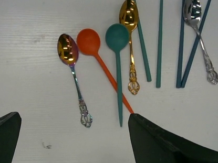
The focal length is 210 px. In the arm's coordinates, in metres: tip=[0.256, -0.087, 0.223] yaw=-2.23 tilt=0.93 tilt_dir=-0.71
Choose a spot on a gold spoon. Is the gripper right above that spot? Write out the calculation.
Gold spoon: at (128, 15)
Where the gripper would land: (70, 109)
Error right in the picture ≈ 0.096 m
Error up in the picture ≈ 0.159 m
Picture right, in the arm's axes = (cos(yaw), sin(yaw)) = (cos(-2.23), sin(-2.23)) = (-0.612, -0.790)
Picture up, in the arm's axes = (-sin(yaw), cos(yaw)) = (0.790, -0.612)
Move = error right * picture right + error up * picture up = 0.096 * (-0.612, -0.790) + 0.159 * (0.790, -0.612) = (0.067, -0.173) m
New position = tip + move = (0.256, -0.087) + (0.067, -0.173) = (0.323, -0.260) m
Length of the move = sqrt(0.067^2 + (-0.173)^2) = 0.186 m
Lined up (within 0.02 m)? 0.186 >= 0.02, so no
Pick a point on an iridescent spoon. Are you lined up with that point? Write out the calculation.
Iridescent spoon: at (68, 52)
Where the gripper would land: (70, 109)
Error right in the picture ≈ -0.004 m
Error up in the picture ≈ 0.095 m
Picture right, in the arm's axes = (cos(yaw), sin(yaw)) = (cos(-2.23), sin(-2.23)) = (-0.612, -0.790)
Picture up, in the arm's axes = (-sin(yaw), cos(yaw)) = (0.790, -0.612)
Move = error right * picture right + error up * picture up = -0.004 * (-0.612, -0.790) + 0.095 * (0.790, -0.612) = (0.077, -0.055) m
New position = tip + move = (0.256, -0.087) + (0.077, -0.055) = (0.333, -0.142) m
Length of the move = sqrt(0.077^2 + (-0.055)^2) = 0.095 m
Lined up (within 0.02 m)? 0.095 >= 0.02, so no
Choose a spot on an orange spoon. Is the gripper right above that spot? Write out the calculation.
Orange spoon: at (90, 43)
Where the gripper would land: (70, 109)
Error right in the picture ≈ 0.032 m
Error up in the picture ≈ 0.111 m
Picture right, in the arm's axes = (cos(yaw), sin(yaw)) = (cos(-2.23), sin(-2.23)) = (-0.612, -0.790)
Picture up, in the arm's axes = (-sin(yaw), cos(yaw)) = (0.790, -0.612)
Move = error right * picture right + error up * picture up = 0.032 * (-0.612, -0.790) + 0.111 * (0.790, -0.612) = (0.068, -0.093) m
New position = tip + move = (0.256, -0.087) + (0.068, -0.093) = (0.324, -0.180) m
Length of the move = sqrt(0.068^2 + (-0.093)^2) = 0.115 m
Lined up (within 0.02 m)? 0.115 >= 0.02, so no
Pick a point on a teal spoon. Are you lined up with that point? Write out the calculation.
Teal spoon: at (118, 38)
Where the gripper would land: (70, 109)
Error right in the picture ≈ 0.080 m
Error up in the picture ≈ 0.122 m
Picture right, in the arm's axes = (cos(yaw), sin(yaw)) = (cos(-2.23), sin(-2.23)) = (-0.612, -0.790)
Picture up, in the arm's axes = (-sin(yaw), cos(yaw)) = (0.790, -0.612)
Move = error right * picture right + error up * picture up = 0.080 * (-0.612, -0.790) + 0.122 * (0.790, -0.612) = (0.047, -0.138) m
New position = tip + move = (0.256, -0.087) + (0.047, -0.138) = (0.303, -0.225) m
Length of the move = sqrt(0.047^2 + (-0.138)^2) = 0.146 m
Lined up (within 0.02 m)? 0.146 >= 0.02, so no
